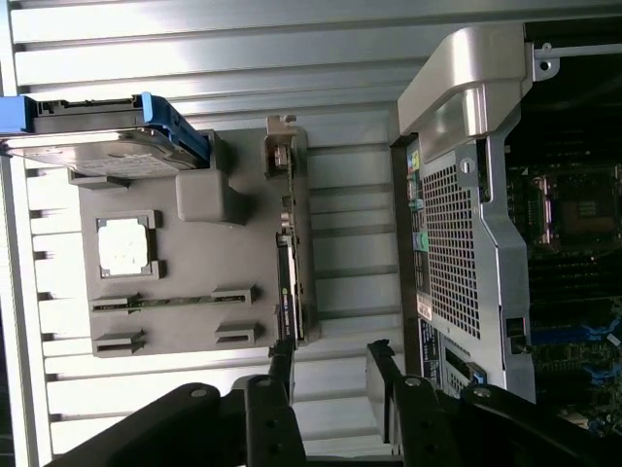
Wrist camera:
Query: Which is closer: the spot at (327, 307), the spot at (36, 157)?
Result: The spot at (36, 157).
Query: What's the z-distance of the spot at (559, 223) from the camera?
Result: 35.2 cm.
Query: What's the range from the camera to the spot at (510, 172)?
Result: 35.2 cm.
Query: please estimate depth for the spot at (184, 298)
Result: 36.1 cm.
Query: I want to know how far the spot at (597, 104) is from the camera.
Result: 33.8 cm.
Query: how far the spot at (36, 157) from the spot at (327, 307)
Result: 26.1 cm.
